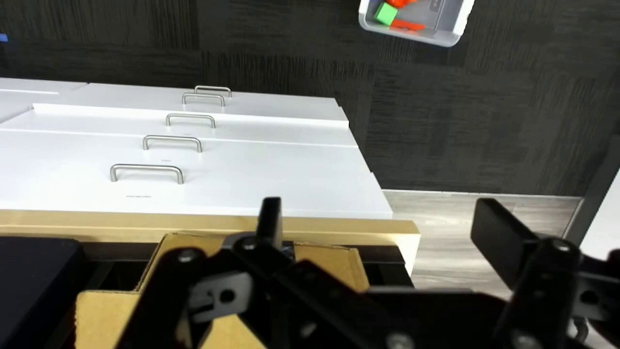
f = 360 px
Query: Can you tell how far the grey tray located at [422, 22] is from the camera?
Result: 1.238m
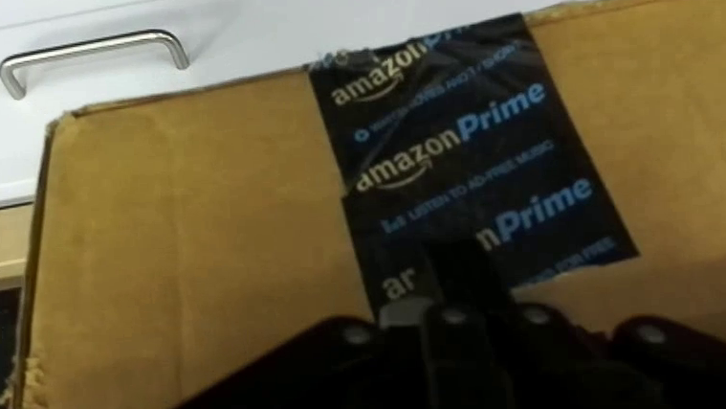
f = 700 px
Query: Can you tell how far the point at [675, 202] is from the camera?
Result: 0.172m
